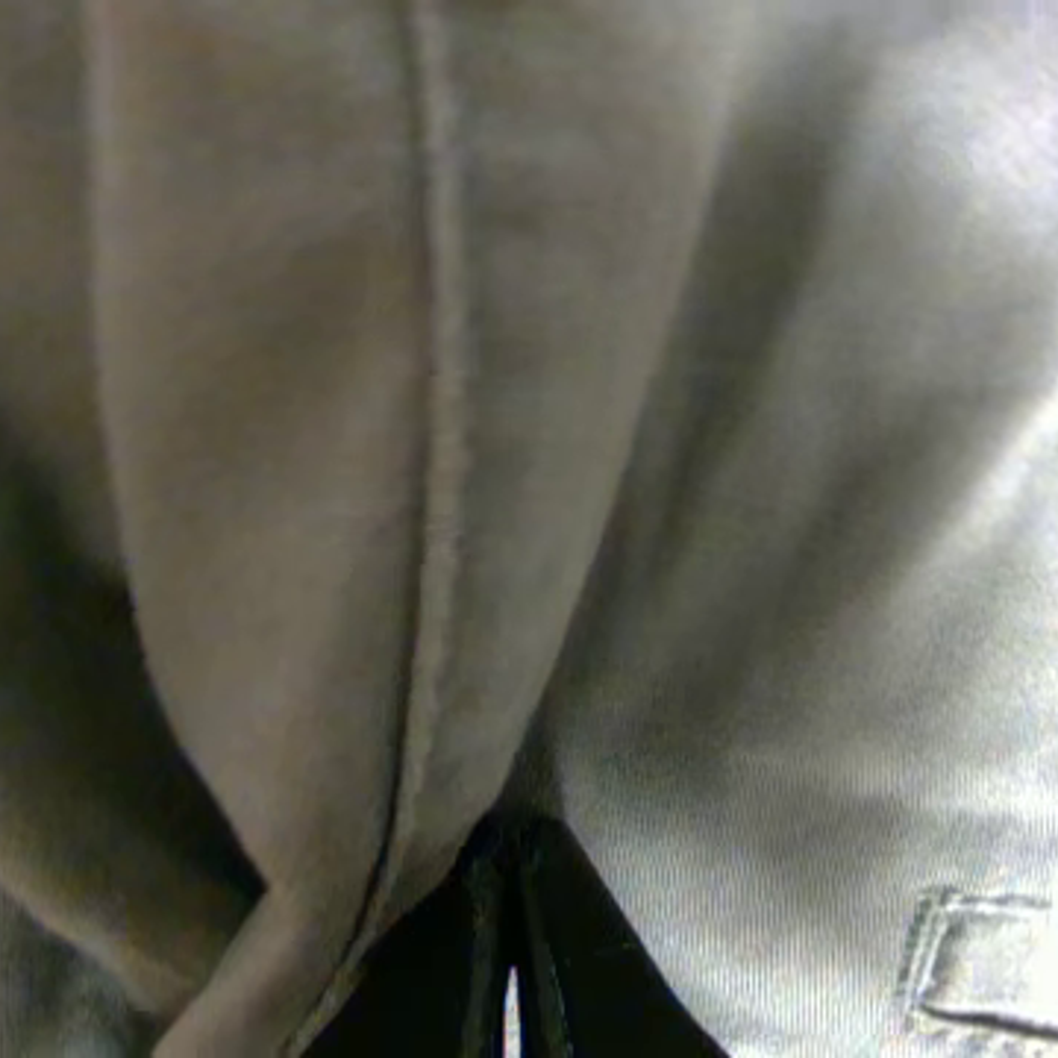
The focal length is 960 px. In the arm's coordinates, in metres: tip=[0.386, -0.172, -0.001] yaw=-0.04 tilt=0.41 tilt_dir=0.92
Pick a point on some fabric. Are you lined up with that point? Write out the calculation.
Fabric: pixel (689, 421)
Where the gripper would land: (479, 825)
Offset right in the picture ~ 0.023 m
Offset up in the picture ~ 0.044 m
Picture right, in the arm's axes = (cos(yaw), sin(yaw)) = (cos(-0.04), sin(-0.04)) = (0.999, -0.040)
Picture up, in the arm's axes = (-sin(yaw), cos(yaw)) = (0.040, 0.999)
Move = offset right * picture right + offset up * picture up = 0.023 * (0.999, -0.040) + 0.044 * (0.040, 0.999) = (0.025, 0.043) m
Goal = tip + move = (0.386, -0.172) + (0.025, 0.043) = (0.411, -0.129) m
Distance to move = sqrt(0.025**2 + 0.043**2) = 0.050 m
Lined up (within 0.02 m)? 0.050 >= 0.02, so no
